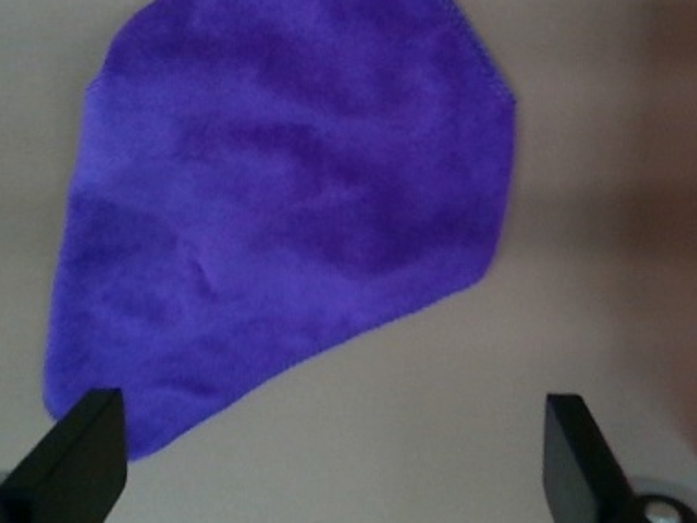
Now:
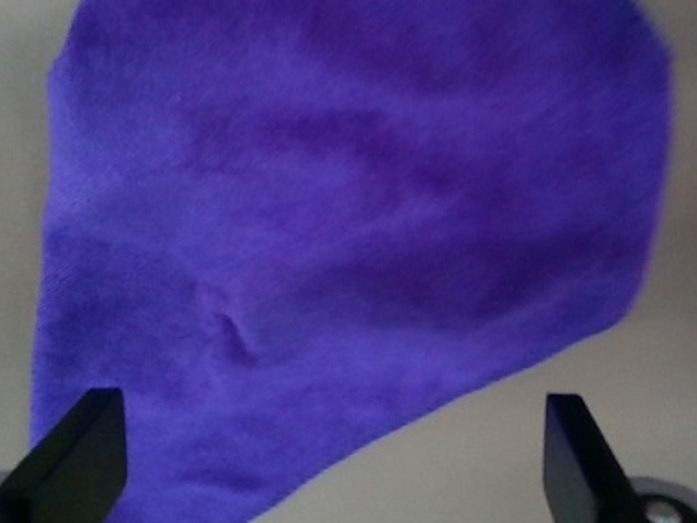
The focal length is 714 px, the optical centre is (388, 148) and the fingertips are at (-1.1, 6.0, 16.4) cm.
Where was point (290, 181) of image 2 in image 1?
[247, 169]
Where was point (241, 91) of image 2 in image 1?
[216, 107]
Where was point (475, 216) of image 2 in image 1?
[375, 201]
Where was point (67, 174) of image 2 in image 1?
[91, 155]
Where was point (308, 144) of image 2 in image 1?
[260, 145]
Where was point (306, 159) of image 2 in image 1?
[258, 155]
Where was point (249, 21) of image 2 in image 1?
[223, 61]
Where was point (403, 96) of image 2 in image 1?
[328, 116]
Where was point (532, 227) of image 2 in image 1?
[415, 212]
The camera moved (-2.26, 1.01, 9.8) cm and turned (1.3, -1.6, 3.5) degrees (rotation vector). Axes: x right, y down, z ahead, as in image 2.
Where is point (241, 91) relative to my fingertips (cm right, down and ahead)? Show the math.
Same point in image 1: (216, 107)
Lens distortion: small
With the camera's turn undone = (216, 107) rotated by (-1.3, 1.6, -3.5) degrees = (235, 133)
Parallax in y = 133 − 91 = 42 px
Pixels from centre = 133 − 148 = -15 px
Depth = (focal length × move down − pixels from centre × move ahead) / parallax = (714 × 1.01 − (-15) × 9.8) / 42 = (721.14 − (-147)) / 42 = 868.14 / 42 = 20.7 cm
Right of the camera = (x − centre x) × depth / focal length = (241 − 388) × 20.7 / 714 = -4.3 cm
Down from the camera = (y − centre y) × depth / focal length = (91 − 148) × 20.7 / 714 = -1.7 cm
From the fingertips = (right, down, depth) − fingertips = (-4.3, -1.7, 20.7) − (-1.1, 6.0, 16.4) = (-3.2, -7.7, 4.3) cm
Between the fingers? no
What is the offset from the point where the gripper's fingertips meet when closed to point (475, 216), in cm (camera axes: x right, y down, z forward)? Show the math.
Same point in image 1: (375, 201)
Lens distortion: small
With the camera's turn undone = (375, 201) rotated by (-1.3, 1.6, -3.5) degrees = (399, 217)
Parallax in x = 399 − 475 = -76 px
Pixels from centre = 399 − 388 = 11 px
Depth = (focal length × move right − pixels from centre × move ahead) / parallax = (714 × (-2.26) − 11 × 9.8) / (-76) = (-1613.64 − 107.8) / (-76) = -1721.44 / (-76) = 22.7 cm
Right of the camera = (x − centre x) × depth / focal length = (475 − 388) × 22.7 / 714 = 2.8 cm
Down from the camera = (y − centre y) × depth / focal length = (216 − 148) × 22.7 / 714 = 2.2 cm
From the fingertips = (right, down, depth) − fingertips = (2.8, 2.2, 22.7) − (-1.1, 6.0, 16.4) = (3.9, -3.8, 6.3) cm
Between the fingers? no
